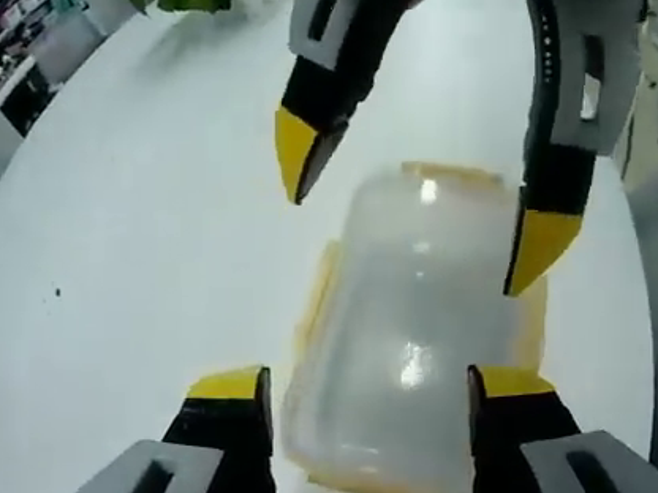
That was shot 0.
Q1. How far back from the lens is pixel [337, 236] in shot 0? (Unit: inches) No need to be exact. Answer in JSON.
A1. {"value_in": 10}

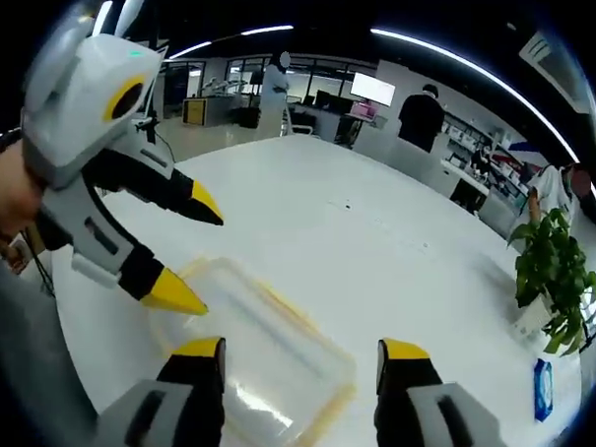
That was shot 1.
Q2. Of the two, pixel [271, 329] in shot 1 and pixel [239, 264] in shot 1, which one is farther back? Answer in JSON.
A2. {"value": "pixel [239, 264] in shot 1"}

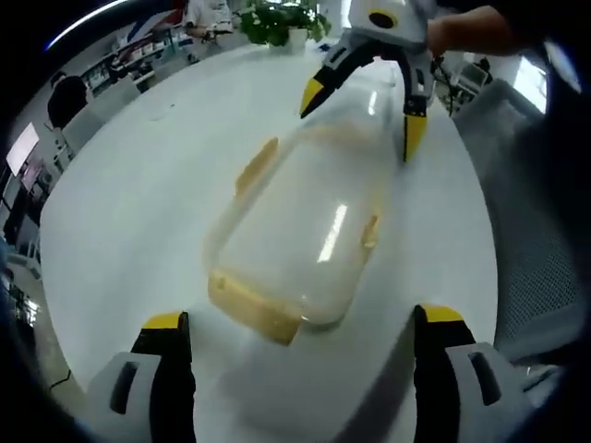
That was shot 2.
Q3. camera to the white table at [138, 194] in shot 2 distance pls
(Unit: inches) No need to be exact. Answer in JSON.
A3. {"value_in": 7}

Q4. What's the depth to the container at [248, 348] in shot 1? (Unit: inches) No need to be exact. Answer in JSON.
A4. {"value_in": 8}

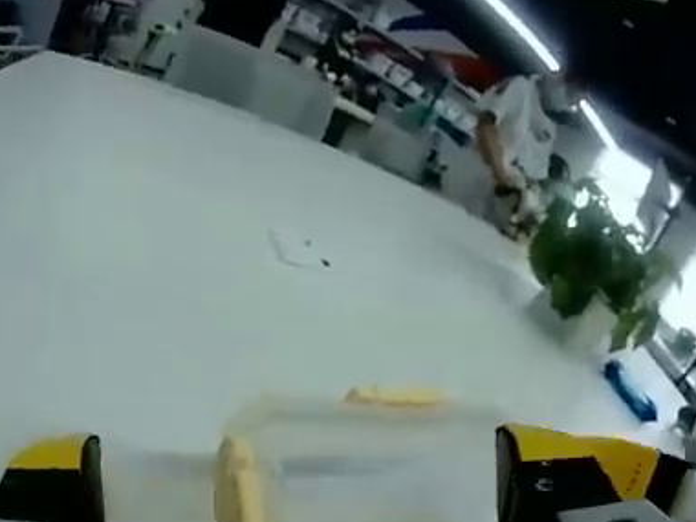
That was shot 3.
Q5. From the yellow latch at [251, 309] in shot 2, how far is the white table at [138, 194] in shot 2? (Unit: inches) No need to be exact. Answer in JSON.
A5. {"value_in": 8}

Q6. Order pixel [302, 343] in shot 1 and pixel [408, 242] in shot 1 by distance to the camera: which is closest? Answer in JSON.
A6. {"value": "pixel [302, 343] in shot 1"}

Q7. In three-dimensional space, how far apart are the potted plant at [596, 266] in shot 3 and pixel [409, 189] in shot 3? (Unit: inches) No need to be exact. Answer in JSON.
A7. {"value_in": 22}

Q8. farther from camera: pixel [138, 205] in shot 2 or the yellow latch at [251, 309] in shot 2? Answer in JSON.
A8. {"value": "pixel [138, 205] in shot 2"}

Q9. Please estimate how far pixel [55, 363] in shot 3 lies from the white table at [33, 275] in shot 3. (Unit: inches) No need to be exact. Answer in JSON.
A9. {"value_in": 3}

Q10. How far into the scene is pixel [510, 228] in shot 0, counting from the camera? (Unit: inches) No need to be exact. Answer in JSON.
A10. {"value_in": 9}

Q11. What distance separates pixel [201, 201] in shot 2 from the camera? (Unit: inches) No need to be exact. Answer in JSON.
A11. {"value_in": 6}

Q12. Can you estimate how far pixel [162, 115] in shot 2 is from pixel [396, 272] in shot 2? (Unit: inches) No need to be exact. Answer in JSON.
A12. {"value_in": 19}

